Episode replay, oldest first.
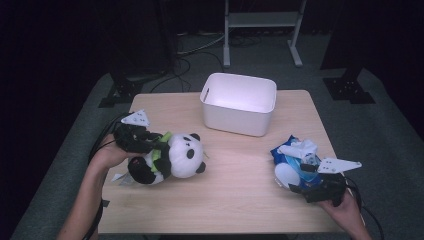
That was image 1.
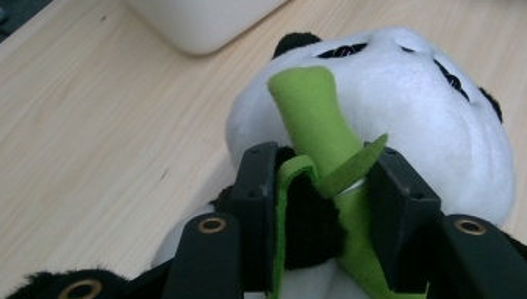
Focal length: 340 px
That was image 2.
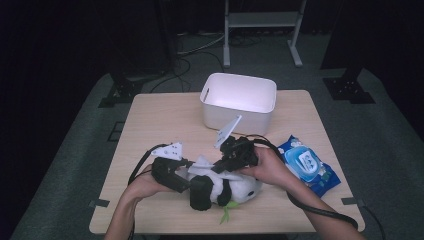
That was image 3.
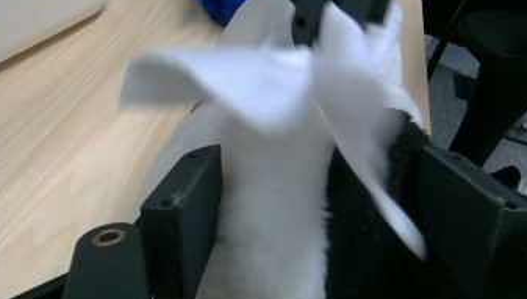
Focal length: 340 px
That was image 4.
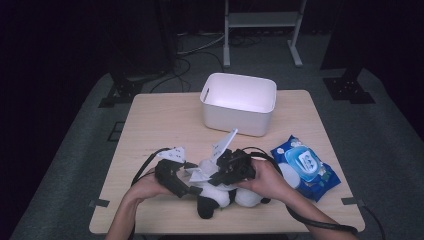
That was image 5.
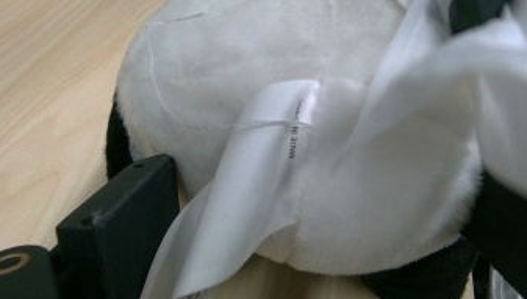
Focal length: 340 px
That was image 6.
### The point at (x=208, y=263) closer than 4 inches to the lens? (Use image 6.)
Yes

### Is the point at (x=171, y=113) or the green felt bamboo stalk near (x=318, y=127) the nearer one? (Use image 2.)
The green felt bamboo stalk near (x=318, y=127), by the look of it.

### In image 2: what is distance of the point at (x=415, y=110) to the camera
Roughly 3.8 inches.

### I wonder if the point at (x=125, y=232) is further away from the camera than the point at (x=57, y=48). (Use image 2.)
No

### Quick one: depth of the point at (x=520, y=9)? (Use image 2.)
13.1 inches from the camera.

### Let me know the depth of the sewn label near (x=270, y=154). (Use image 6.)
Its depth is about 2.8 inches.

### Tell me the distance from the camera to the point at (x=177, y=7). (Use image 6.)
It's about 3.7 inches away.

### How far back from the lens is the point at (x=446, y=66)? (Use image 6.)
I'd say 2.3 inches.

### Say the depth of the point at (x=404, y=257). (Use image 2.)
Depth: 2.9 inches.

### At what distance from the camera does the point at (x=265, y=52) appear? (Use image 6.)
Somewhere near 3.1 inches.

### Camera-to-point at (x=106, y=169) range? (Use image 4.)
That's 9.4 inches.

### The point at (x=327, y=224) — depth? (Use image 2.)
Estimated at 3.5 inches.

